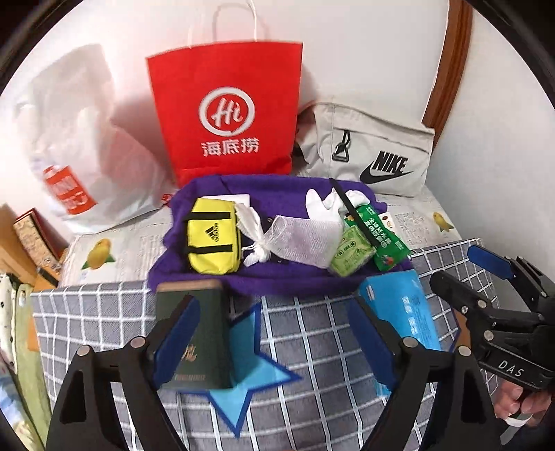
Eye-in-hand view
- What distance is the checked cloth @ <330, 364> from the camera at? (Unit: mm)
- 230 millimeters.
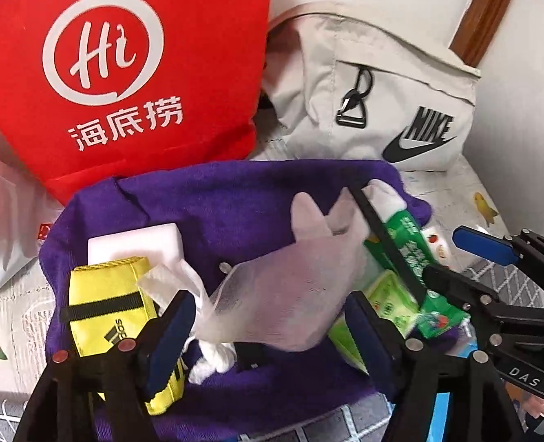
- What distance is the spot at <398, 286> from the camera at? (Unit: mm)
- 178 millimeters.
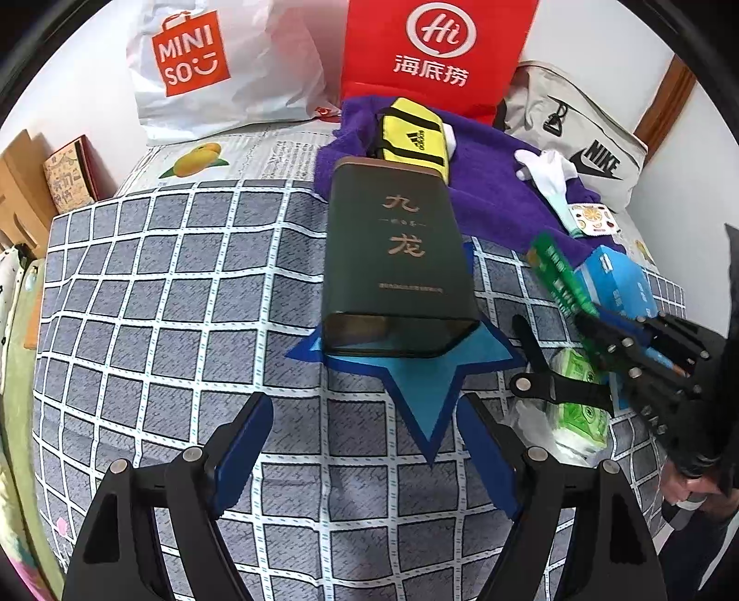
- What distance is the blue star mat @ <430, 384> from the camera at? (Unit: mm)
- 176 millimeters.
